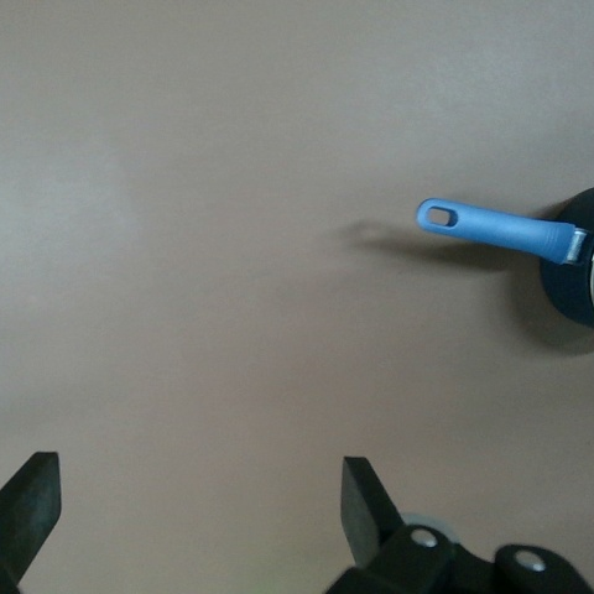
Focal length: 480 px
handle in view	yes
